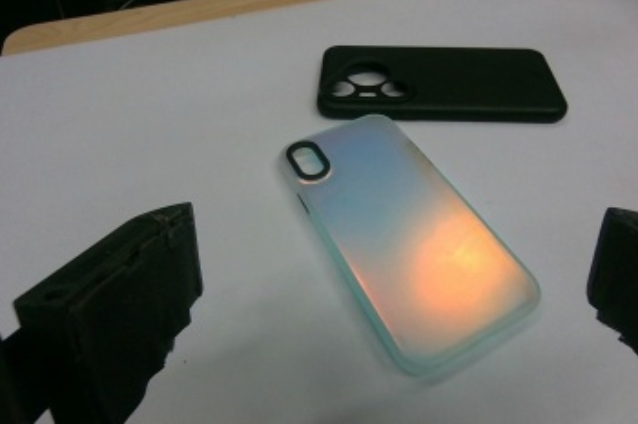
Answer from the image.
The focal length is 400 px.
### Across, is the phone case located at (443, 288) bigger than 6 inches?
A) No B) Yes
A) No

